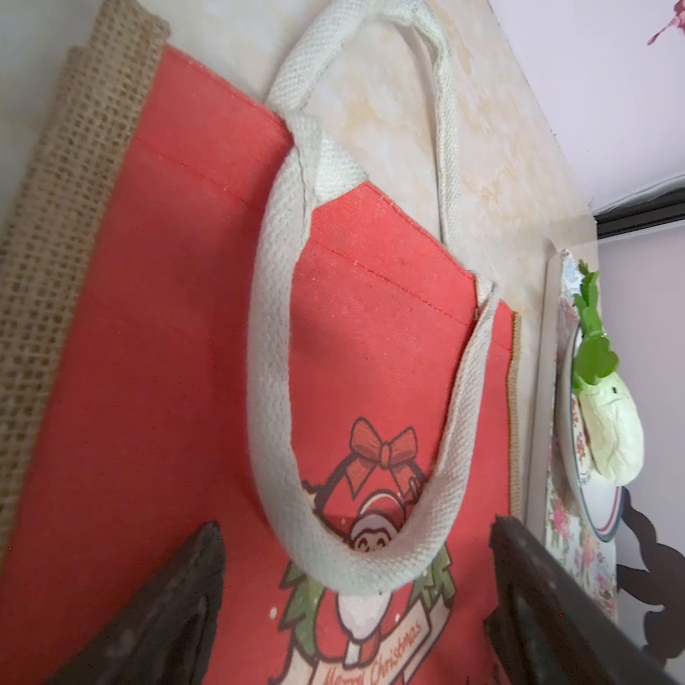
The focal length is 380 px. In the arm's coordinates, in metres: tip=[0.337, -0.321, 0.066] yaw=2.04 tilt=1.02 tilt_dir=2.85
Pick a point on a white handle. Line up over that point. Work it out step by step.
White handle: at (269, 356)
Going straight down, the gripper lands at: (353, 544)
Offset right in the image: about -0.013 m
Offset up in the image: about 0.045 m
Image right, in the arm's axes = (cos(yaw), sin(yaw)) = (cos(2.04), sin(2.04)) = (-0.452, 0.892)
Image up, in the arm's axes = (-sin(yaw), cos(yaw)) = (-0.892, -0.452)
Move = offset right * image right + offset up * image up = -0.013 * (-0.452, 0.892) + 0.045 * (-0.892, -0.452) = (-0.034, -0.032) m
New position = tip + move = (0.337, -0.321) + (-0.034, -0.032) = (0.303, -0.353) m
Distance to move = sqrt((-0.034)^2 + (-0.032)^2) = 0.047 m
Lined up already (within 0.02 m)? 0.047 >= 0.02, so no
